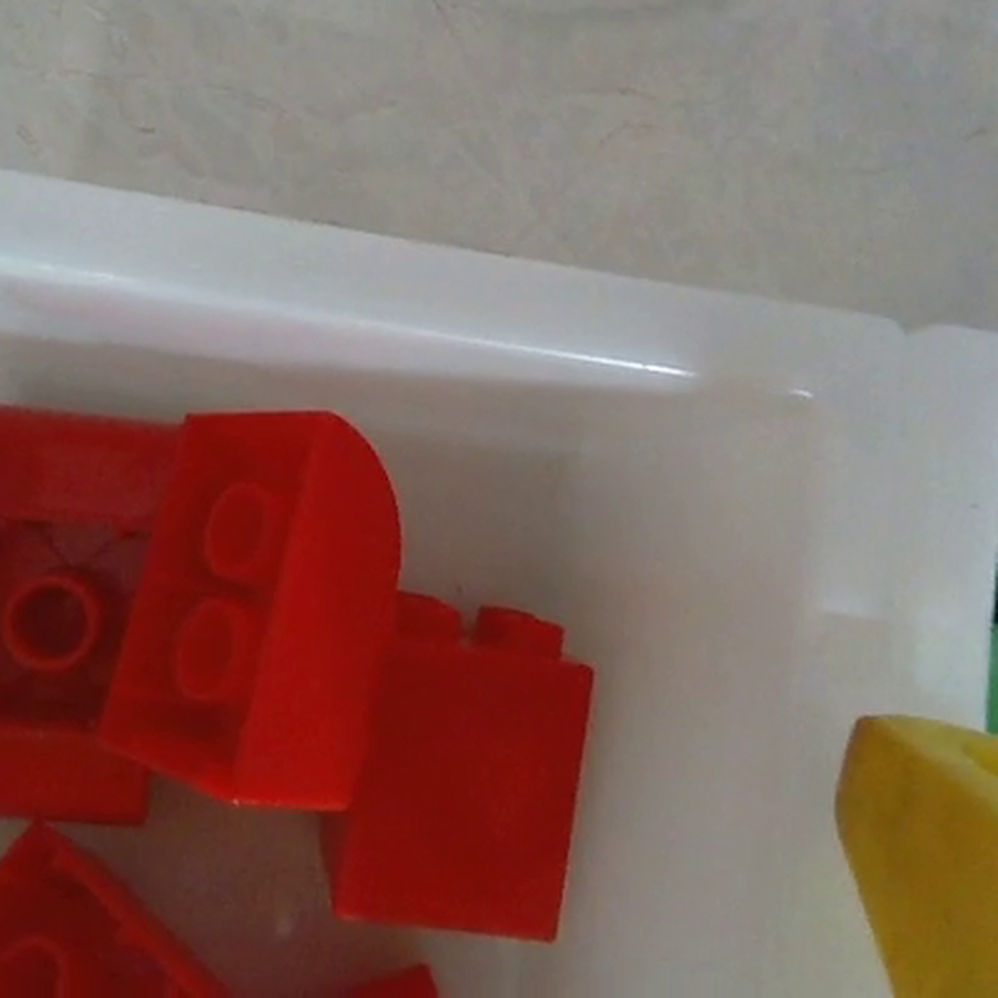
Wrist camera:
1. How far off are the gripper fingertips from the red legos at (x=250, y=601)? I need it in mm. Number only.
37
